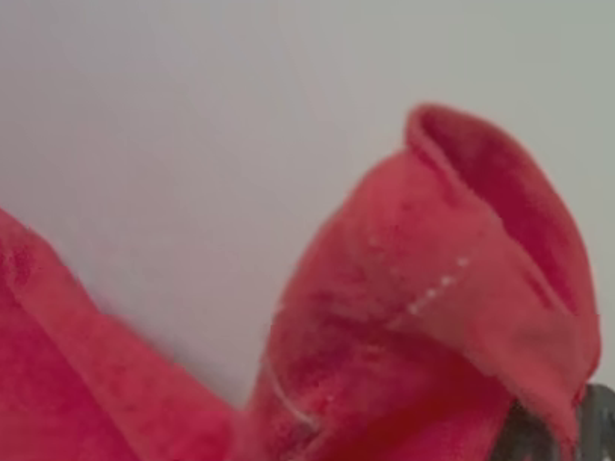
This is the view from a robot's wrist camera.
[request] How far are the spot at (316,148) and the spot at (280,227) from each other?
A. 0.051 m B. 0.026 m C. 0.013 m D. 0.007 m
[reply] B
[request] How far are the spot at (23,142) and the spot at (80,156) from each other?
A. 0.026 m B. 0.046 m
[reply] A
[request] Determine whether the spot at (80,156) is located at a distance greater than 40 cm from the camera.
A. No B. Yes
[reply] A
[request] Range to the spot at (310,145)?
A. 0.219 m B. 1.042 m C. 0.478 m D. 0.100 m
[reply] A
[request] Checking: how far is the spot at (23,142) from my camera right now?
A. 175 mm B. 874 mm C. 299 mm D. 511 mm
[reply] C
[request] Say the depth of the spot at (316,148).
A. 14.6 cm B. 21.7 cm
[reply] B
